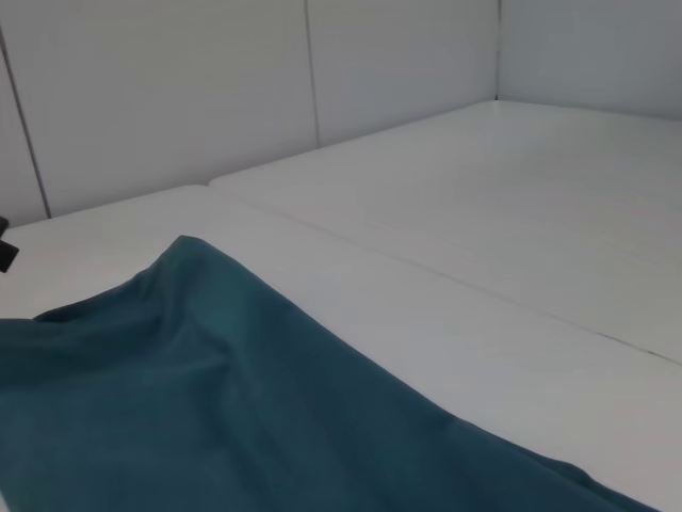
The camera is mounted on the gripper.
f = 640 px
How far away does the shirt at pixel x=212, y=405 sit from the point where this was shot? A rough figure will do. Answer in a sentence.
The distance from the camera to the shirt at pixel x=212, y=405 is 39 cm.
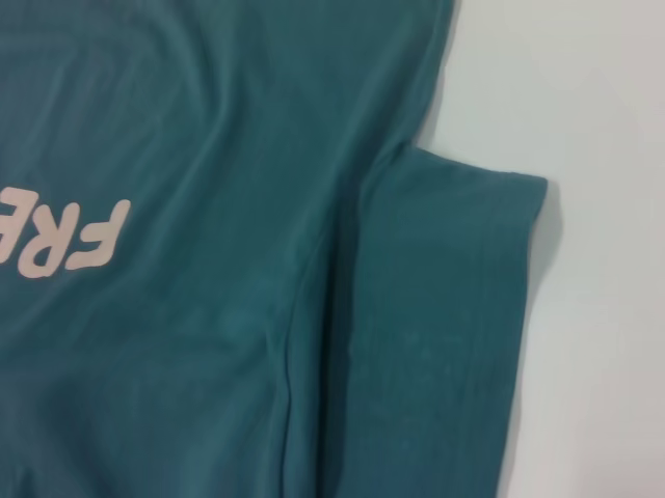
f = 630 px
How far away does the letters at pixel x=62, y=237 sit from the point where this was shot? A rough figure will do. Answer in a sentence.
The distance from the camera to the letters at pixel x=62, y=237 is 38 cm.
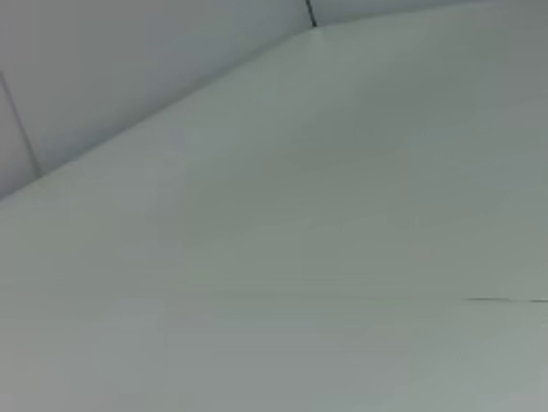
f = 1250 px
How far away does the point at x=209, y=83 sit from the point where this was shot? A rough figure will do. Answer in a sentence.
The distance from the camera to the point at x=209, y=83 is 125 cm.
